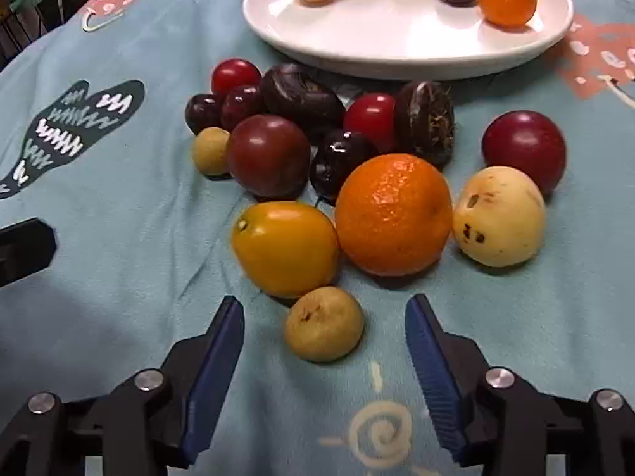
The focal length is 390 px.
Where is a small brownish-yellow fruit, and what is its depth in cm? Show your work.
Pixel: (325, 319)
Opposite edges: (287, 343), (359, 307)
Span in pixels = √((359 - 287)² + (343 - 307)²) = 80 px
Real span ≈ 2.8 cm
Depth = focal length × real span / span in pixels = 390 × 2.8 / 80 = 13.7 cm
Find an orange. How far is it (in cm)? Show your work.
Pixel: (392, 211)
Opposite edges: (393, 154), (393, 275)
Span in pixels = 275 - 154 = 121 px
Real span ≈ 4.4 cm
Depth = focal length × real span / span in pixels = 390 × 4.4 / 121 = 14.2 cm
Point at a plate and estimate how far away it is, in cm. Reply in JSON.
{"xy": [399, 33], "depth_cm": 25.6}
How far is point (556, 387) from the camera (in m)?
0.114
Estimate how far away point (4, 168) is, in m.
0.264
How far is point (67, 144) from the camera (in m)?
0.259
